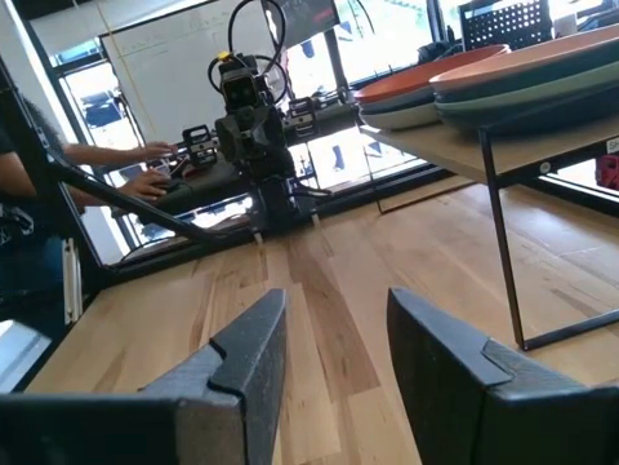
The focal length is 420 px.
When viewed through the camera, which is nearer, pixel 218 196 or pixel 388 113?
pixel 388 113

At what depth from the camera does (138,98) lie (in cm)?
235.1

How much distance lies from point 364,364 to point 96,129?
2.848 m

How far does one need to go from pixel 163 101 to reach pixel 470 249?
88.79 inches

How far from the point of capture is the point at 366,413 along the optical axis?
31.9 cm

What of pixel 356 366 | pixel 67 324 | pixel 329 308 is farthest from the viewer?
pixel 67 324

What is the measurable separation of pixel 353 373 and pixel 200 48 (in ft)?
7.618

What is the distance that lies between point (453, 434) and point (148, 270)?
0.766 meters

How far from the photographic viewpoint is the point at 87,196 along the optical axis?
2.477ft

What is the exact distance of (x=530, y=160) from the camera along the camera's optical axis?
29.1 centimetres

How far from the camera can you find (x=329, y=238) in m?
0.674

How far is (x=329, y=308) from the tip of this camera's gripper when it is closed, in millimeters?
374

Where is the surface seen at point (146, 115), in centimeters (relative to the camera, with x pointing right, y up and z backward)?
(-93.9, 67.1, -238.0)

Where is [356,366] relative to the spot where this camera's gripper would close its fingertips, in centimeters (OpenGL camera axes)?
(3.4, -10.0, -26.4)

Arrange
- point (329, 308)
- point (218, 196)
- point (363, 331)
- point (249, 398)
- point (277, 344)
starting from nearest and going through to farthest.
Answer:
1. point (249, 398)
2. point (277, 344)
3. point (363, 331)
4. point (329, 308)
5. point (218, 196)

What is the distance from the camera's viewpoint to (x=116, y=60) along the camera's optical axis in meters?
2.279

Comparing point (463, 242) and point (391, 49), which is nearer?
point (463, 242)

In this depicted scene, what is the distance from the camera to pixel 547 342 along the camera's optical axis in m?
0.334

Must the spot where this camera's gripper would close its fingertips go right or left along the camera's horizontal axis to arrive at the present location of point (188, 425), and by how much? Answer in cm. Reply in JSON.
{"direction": "left", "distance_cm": 1.8}

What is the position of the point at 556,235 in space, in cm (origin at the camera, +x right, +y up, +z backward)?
(28.0, -0.4, -48.0)

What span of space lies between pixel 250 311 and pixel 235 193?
1.055 metres

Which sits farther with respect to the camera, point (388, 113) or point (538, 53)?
point (388, 113)

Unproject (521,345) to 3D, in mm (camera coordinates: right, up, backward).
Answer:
(170, -91, -338)

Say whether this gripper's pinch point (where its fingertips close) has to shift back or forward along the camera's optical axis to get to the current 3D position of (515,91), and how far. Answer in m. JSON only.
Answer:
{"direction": "forward", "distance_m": 0.207}

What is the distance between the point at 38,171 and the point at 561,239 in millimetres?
755

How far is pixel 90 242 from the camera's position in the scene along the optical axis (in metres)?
0.737

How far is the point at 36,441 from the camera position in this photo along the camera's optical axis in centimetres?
3.5
